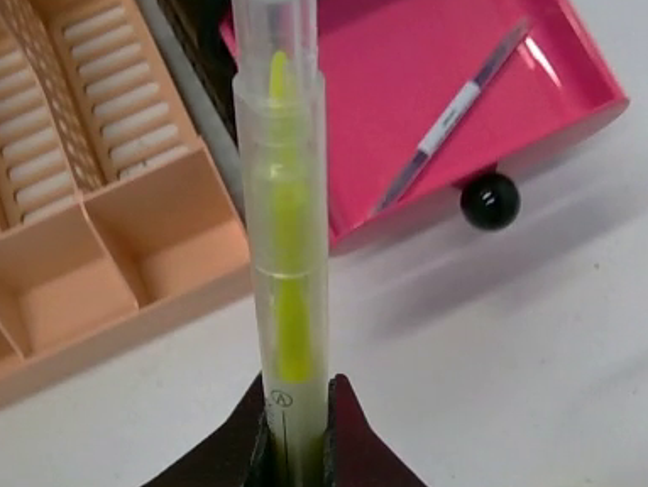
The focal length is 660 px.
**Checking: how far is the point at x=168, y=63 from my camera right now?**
22.3 in

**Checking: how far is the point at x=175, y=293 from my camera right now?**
16.8 in

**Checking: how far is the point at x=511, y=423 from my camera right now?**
15.9 in

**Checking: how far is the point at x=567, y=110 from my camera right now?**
14.5 in

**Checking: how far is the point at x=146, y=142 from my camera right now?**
20.9 in

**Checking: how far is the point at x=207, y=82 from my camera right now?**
17.3 in

